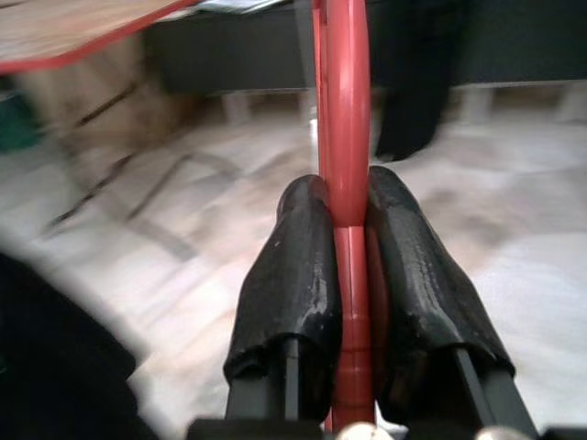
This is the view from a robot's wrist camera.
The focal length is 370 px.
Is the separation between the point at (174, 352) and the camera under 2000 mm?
yes
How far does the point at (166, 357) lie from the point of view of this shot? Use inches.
36.2
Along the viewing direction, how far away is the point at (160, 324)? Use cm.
99.1
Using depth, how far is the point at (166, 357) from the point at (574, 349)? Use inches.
37.5
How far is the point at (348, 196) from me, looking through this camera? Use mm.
75
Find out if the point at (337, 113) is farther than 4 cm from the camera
yes
